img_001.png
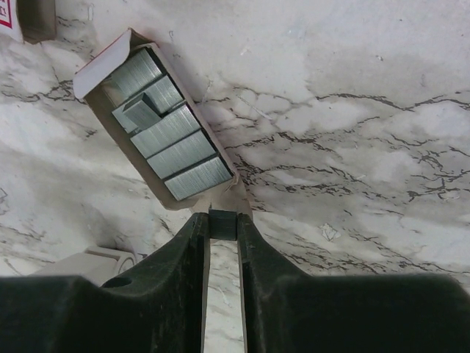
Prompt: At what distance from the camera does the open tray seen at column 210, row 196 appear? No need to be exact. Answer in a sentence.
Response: In camera coordinates, the open tray seen at column 210, row 196 has a depth of 16cm.

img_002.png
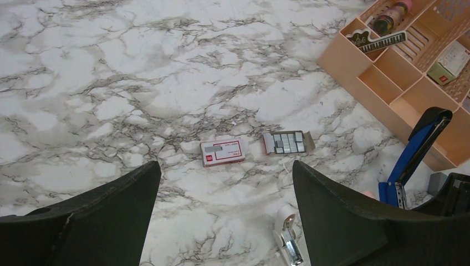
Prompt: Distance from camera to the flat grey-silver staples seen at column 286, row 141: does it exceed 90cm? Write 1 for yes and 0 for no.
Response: 0

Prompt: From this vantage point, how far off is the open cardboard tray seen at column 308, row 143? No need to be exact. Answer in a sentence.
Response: The open cardboard tray seen at column 308, row 143 has a depth from the camera of 43cm.

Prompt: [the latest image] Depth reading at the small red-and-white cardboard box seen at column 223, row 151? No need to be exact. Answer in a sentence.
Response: The photo places the small red-and-white cardboard box seen at column 223, row 151 at a depth of 39cm.

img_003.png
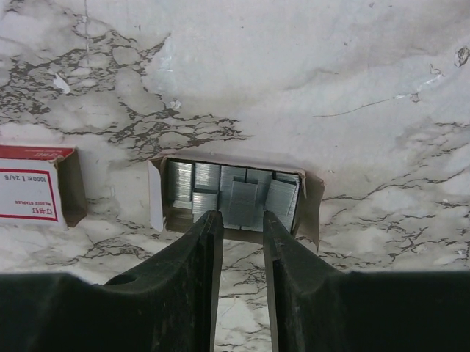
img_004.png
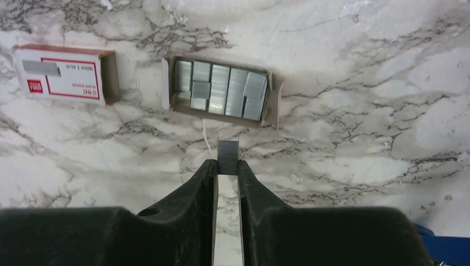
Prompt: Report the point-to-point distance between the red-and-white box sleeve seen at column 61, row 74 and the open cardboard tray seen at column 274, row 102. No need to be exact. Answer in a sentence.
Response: As the crow flies, the red-and-white box sleeve seen at column 61, row 74 to the open cardboard tray seen at column 274, row 102 is 16cm.

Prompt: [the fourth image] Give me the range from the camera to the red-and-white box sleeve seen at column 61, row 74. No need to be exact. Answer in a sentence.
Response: From the lens, the red-and-white box sleeve seen at column 61, row 74 is about 17cm away.

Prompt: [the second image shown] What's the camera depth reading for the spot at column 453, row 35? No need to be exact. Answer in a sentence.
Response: Along the camera's viewing axis, the spot at column 453, row 35 is 52cm out.

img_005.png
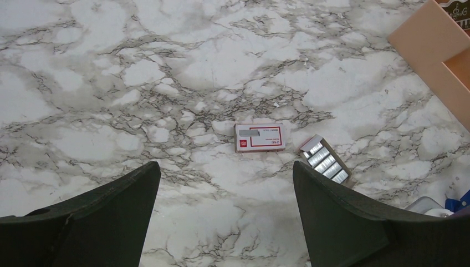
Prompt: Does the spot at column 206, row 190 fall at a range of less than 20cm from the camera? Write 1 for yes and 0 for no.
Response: 0

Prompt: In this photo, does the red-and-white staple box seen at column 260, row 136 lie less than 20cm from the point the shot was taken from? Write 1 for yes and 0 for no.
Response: 0

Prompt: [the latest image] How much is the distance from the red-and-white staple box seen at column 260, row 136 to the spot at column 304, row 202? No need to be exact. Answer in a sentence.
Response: The actual distance between the red-and-white staple box seen at column 260, row 136 and the spot at column 304, row 202 is close to 21cm.

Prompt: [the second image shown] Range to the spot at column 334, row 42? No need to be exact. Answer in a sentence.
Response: From where the picture was taken, the spot at column 334, row 42 is about 45cm away.

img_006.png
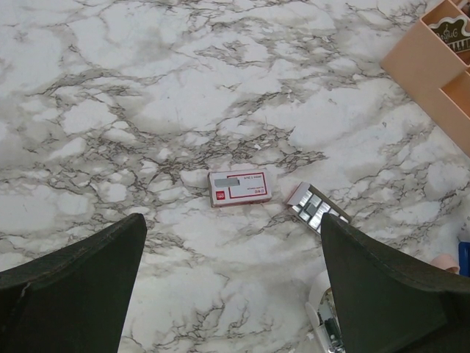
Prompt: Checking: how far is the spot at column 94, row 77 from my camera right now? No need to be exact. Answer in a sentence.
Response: The distance from the camera to the spot at column 94, row 77 is 39cm.

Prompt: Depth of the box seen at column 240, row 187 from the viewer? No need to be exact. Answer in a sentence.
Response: The z-distance from the camera to the box seen at column 240, row 187 is 36cm.

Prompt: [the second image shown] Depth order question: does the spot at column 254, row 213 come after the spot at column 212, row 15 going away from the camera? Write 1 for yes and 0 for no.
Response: 0

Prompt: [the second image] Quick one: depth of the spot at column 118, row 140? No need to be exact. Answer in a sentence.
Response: The spot at column 118, row 140 lies at roughly 38cm from the camera.

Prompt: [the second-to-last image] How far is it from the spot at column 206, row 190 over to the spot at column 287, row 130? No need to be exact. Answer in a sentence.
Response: Going straight from the spot at column 206, row 190 to the spot at column 287, row 130 covers 14cm.

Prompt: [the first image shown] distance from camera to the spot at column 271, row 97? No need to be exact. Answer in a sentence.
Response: The distance from the camera to the spot at column 271, row 97 comes out to 13cm.

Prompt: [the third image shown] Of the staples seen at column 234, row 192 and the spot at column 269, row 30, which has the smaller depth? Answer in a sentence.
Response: Depth-wise, of the staples seen at column 234, row 192 and the spot at column 269, row 30, the nearer is the spot at column 269, row 30.

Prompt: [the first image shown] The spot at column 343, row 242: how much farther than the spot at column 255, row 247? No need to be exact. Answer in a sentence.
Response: The range offset of the spot at column 343, row 242 beyond the spot at column 255, row 247 is 7cm.

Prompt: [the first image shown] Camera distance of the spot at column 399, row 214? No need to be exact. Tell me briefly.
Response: The spot at column 399, row 214 sits 15cm from the camera.

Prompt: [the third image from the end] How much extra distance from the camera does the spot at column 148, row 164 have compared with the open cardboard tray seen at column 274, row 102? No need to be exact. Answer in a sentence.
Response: The difference in camera distance, the spot at column 148, row 164 minus the open cardboard tray seen at column 274, row 102, is 4cm.

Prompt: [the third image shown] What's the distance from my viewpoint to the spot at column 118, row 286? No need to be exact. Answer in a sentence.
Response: The spot at column 118, row 286 is at a depth of 7cm.

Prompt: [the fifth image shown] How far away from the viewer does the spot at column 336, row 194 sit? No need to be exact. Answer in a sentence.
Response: The estimated depth of the spot at column 336, row 194 from the camera is 9cm.

